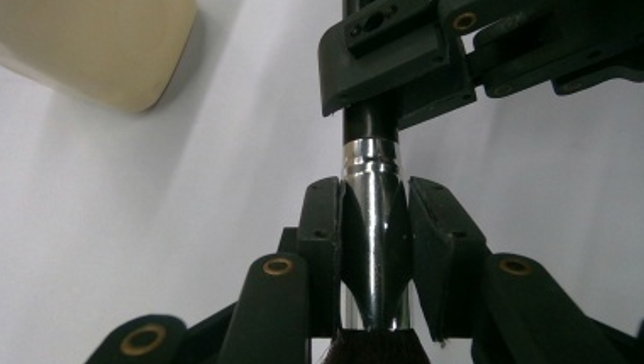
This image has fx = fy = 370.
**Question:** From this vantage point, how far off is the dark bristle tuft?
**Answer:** 7.6 cm

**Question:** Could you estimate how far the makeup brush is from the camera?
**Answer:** 8.4 cm

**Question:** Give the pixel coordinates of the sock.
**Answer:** sock not found

